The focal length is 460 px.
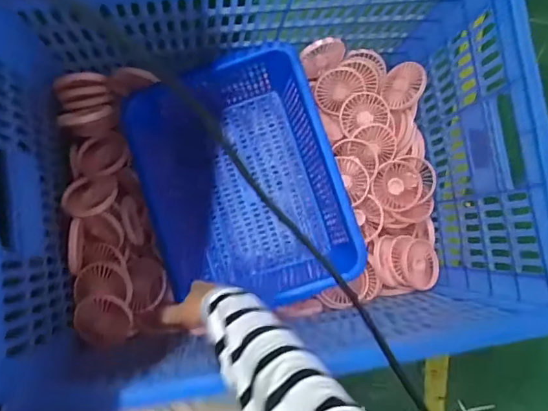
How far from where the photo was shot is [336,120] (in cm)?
79.9

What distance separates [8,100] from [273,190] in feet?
1.36

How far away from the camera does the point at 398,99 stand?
0.79m

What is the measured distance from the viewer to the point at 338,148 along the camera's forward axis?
2.655ft

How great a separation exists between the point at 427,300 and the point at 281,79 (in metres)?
0.43

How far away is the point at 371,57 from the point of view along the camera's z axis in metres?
0.79

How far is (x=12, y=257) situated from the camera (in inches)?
20.69

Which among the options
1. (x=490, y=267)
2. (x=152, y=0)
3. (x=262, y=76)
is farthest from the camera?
(x=262, y=76)

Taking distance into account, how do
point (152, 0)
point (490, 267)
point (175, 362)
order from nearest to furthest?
point (152, 0), point (175, 362), point (490, 267)

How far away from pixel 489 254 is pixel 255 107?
43.5cm

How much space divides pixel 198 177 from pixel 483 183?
44.5 cm

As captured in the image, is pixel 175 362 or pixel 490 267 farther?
pixel 490 267

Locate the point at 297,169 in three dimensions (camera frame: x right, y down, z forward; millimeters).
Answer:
(40, -61, 785)

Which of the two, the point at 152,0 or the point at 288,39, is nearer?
the point at 152,0

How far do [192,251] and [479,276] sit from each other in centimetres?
45.9

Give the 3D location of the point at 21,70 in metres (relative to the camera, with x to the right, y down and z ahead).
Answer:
(-0.334, -0.179, 0.597)

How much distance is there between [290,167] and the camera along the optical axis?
787mm

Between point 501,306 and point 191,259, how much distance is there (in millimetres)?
475

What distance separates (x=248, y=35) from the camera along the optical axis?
2.334 feet

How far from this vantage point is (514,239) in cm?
62.7

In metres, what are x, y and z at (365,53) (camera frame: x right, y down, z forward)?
(0.157, -0.260, 0.787)

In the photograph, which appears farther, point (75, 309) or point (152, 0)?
point (75, 309)

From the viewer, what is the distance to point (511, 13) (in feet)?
1.85
